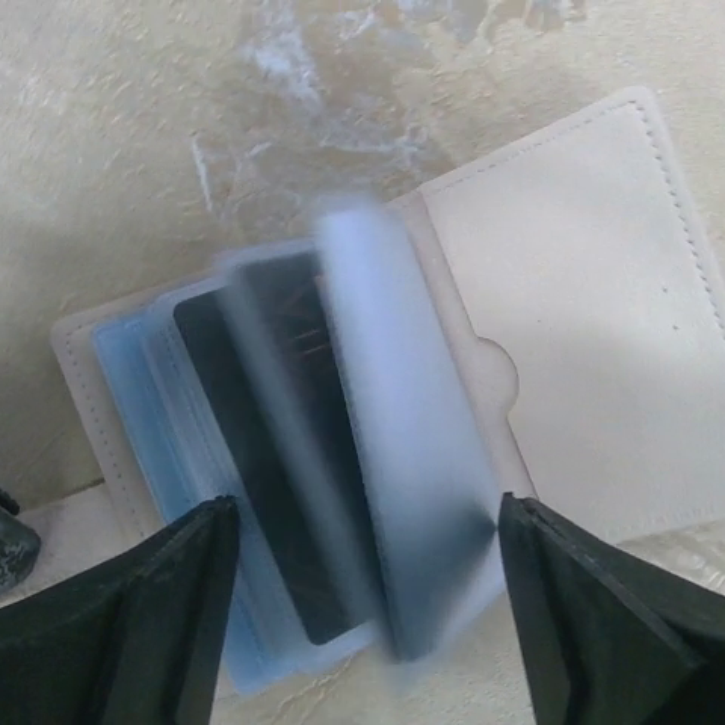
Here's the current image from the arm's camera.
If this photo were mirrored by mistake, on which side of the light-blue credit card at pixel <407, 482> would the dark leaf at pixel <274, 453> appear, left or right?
right

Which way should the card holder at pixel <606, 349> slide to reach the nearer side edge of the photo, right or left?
right

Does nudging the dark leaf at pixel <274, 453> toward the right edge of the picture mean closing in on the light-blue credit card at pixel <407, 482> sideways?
yes

